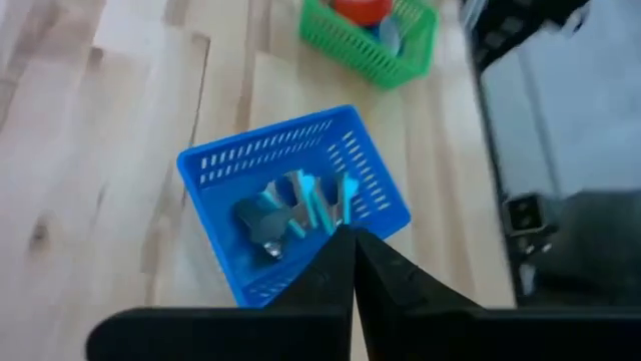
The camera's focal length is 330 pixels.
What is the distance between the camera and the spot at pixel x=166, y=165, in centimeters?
30.1 centimeters
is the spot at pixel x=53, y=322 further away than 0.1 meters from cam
yes
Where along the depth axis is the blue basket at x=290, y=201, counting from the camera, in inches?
13.1 inches
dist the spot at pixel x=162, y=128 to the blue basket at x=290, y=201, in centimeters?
14.3 centimeters
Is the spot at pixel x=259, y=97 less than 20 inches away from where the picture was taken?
yes
